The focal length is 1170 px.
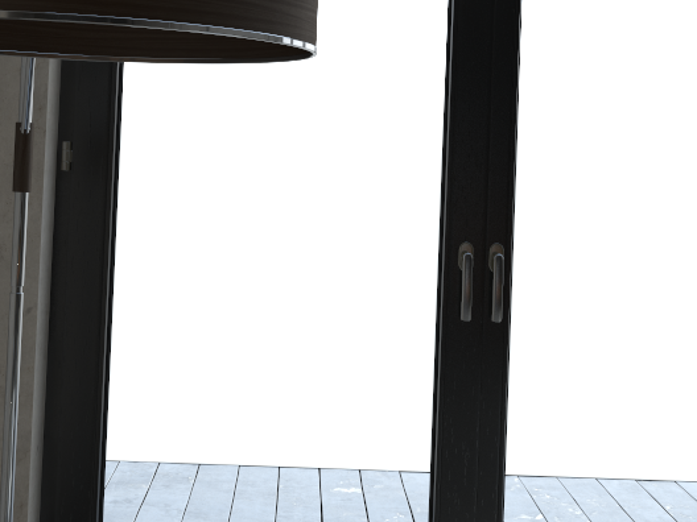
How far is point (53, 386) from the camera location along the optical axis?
124 inches

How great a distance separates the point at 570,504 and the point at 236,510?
150 cm

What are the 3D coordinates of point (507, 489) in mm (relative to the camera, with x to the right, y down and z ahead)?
(731, 1042, 5591)

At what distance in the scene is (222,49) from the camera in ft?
4.95

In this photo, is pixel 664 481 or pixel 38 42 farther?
pixel 664 481

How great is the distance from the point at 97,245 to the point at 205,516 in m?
2.20

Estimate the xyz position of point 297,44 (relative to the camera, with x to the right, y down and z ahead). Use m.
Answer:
(-0.05, -0.22, 1.18)

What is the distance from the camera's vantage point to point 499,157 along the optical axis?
10.2 ft

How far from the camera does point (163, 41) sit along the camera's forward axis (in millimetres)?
1542

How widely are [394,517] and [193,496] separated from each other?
34.7 inches

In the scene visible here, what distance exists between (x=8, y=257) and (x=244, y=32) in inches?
79.3

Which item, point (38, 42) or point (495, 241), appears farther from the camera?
point (495, 241)

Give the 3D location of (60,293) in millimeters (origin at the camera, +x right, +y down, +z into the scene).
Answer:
(-764, 84, 3114)

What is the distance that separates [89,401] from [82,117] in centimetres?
75

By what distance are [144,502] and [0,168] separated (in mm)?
2534

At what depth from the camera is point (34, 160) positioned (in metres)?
2.93

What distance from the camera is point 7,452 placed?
264cm

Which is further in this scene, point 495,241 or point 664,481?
point 664,481

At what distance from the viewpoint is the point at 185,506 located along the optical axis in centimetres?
511

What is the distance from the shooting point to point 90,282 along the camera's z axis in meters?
3.10

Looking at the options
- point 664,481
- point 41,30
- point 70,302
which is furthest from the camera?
point 664,481

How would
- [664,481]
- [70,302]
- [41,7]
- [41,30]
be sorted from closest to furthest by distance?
[41,7] → [41,30] → [70,302] → [664,481]

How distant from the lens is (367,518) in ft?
17.6
